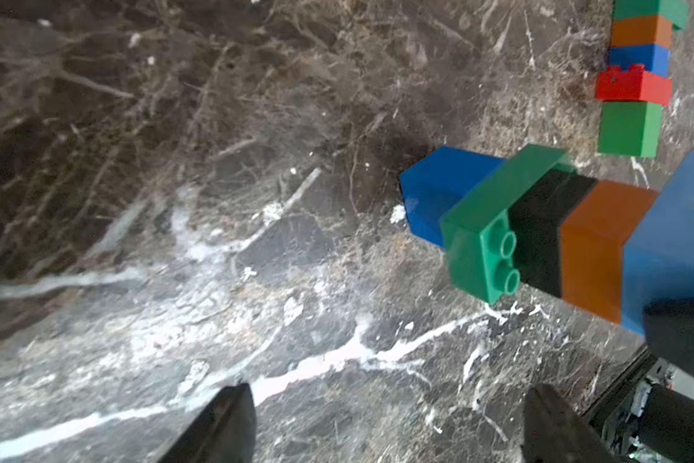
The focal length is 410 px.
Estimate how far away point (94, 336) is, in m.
0.123
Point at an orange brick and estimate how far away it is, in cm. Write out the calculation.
Location: (605, 217)
Endpoints: (580, 307), (616, 183)
Size in the image = √((616 − 580)² + (307 − 183)²) = 129 px
Actual size ≈ 4.3 cm
Distance = focal length × actual size / size in the image = 410 × 4.3 / 129 = 13.7 cm
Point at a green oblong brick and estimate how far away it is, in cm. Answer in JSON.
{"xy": [474, 225], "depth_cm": 14.7}
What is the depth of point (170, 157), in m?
0.130
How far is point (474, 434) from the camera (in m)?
0.267
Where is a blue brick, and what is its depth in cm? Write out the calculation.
Location: (437, 182)
Endpoints: (409, 226), (465, 151)
Size in the image = √((465 − 409)² + (226 − 151)²) = 94 px
Actual size ≈ 4.3 cm
Distance = focal length × actual size / size in the image = 410 × 4.3 / 94 = 18.8 cm
